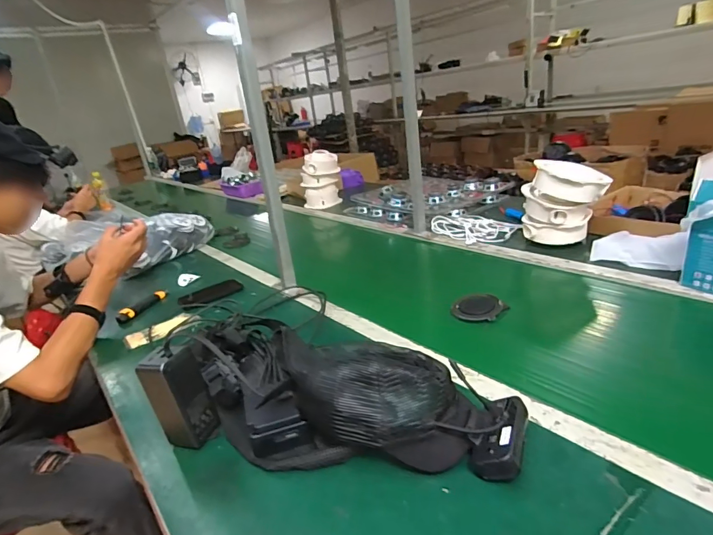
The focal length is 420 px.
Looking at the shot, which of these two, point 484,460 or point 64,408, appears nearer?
point 484,460

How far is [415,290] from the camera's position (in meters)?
1.29

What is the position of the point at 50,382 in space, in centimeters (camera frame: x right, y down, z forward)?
(-58.5, 21.9, 78.2)

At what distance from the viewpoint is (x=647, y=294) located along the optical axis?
2.792 feet

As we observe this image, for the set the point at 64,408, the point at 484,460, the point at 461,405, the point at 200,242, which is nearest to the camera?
the point at 484,460

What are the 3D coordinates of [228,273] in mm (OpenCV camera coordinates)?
(-351, 18, 1137)

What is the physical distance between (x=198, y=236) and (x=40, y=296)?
47.0cm

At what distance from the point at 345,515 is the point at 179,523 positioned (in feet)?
0.60

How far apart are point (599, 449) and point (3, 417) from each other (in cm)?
124.8

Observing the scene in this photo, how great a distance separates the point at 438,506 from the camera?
0.44 metres

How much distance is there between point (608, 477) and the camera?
43.9 centimetres

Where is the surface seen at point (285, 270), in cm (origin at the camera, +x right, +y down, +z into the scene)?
(-16.3, 0.8, 95.1)

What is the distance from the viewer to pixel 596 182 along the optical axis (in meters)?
0.87

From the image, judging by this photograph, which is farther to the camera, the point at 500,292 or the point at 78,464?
the point at 500,292

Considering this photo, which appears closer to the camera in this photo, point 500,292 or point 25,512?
point 25,512

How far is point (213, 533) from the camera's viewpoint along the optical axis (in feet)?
1.44

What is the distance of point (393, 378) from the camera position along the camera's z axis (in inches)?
18.81

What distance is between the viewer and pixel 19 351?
76.8cm

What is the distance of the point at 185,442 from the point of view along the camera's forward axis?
1.744 feet

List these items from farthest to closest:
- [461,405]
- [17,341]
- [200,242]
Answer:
1. [200,242]
2. [17,341]
3. [461,405]

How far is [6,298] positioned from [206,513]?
0.96 m

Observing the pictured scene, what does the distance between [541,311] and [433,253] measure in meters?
0.33

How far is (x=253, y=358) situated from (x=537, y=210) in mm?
702
